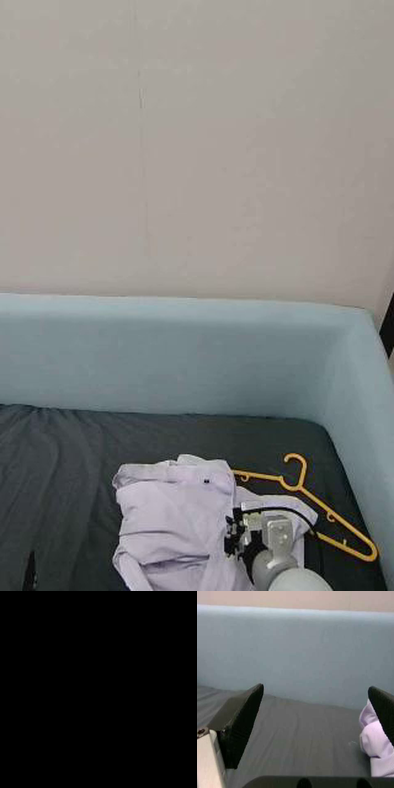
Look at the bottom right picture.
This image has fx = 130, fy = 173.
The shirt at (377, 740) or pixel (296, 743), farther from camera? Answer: pixel (296, 743)
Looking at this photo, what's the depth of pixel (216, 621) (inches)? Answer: approx. 25.8 inches
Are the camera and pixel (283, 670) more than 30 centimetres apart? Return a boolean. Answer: true
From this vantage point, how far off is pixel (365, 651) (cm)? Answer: approx. 47.1 centimetres
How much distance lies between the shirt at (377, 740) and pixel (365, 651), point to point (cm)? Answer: approx. 26.9 centimetres
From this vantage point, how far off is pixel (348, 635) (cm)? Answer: approx. 47.8 centimetres
